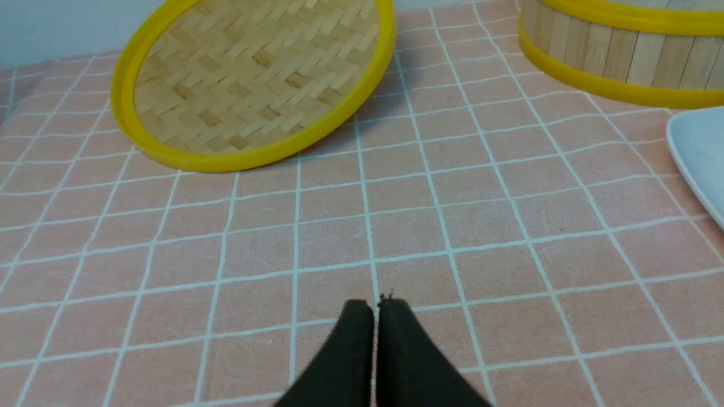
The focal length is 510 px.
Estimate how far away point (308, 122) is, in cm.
38.3
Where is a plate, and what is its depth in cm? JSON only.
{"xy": [698, 152], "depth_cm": 32.3}
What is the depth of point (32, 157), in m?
0.43
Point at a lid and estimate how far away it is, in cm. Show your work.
Location: (248, 85)
Endpoints: (111, 86), (376, 86)
Span in the image = 376 − 111 = 265 px
Actual span ≈ 22.6 cm
Distance = focal length × actual span / span in the image = 510 × 22.6 / 265 = 43.5 cm
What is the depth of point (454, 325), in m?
0.26
